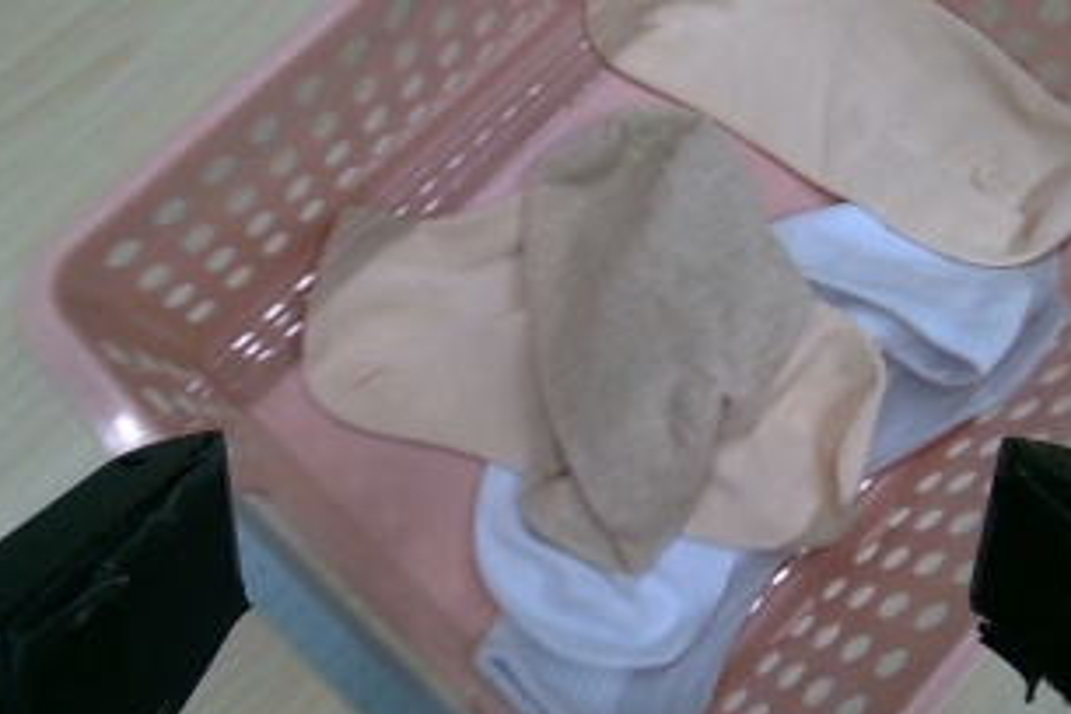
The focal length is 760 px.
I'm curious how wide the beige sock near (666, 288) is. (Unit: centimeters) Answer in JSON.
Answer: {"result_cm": 7.7}
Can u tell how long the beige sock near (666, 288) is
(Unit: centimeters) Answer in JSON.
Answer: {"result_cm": 13.0}
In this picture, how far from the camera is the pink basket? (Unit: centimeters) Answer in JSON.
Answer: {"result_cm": 22.8}
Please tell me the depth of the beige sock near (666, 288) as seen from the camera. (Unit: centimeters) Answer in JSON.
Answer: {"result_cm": 21.6}
